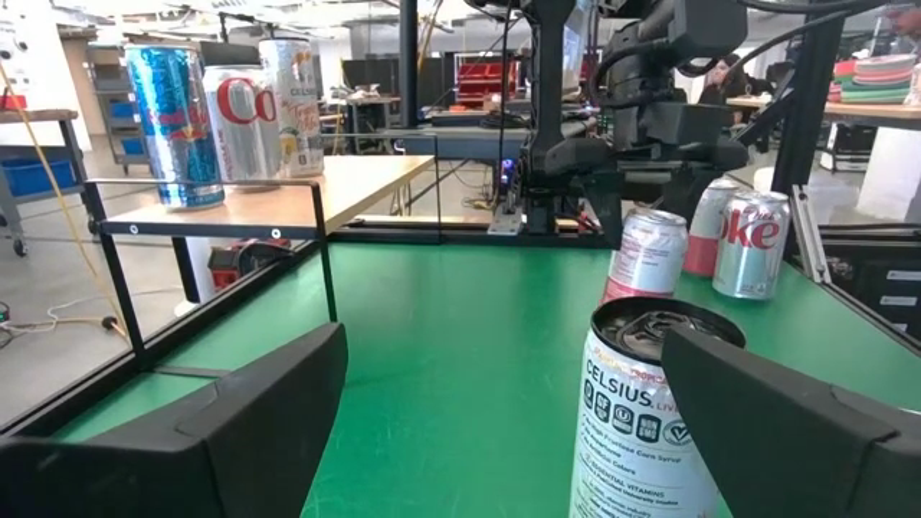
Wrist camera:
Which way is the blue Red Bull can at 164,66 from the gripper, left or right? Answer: left
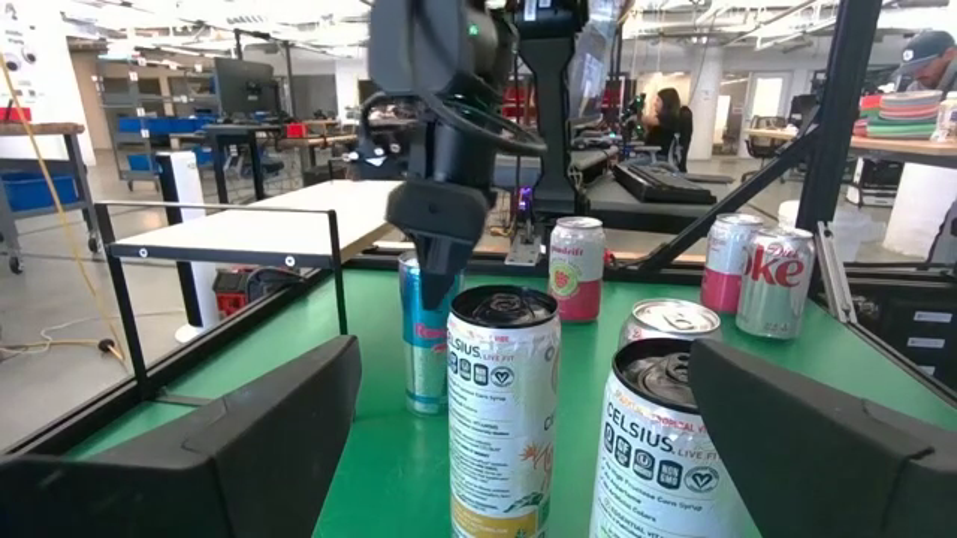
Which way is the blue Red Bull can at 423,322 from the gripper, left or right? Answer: left
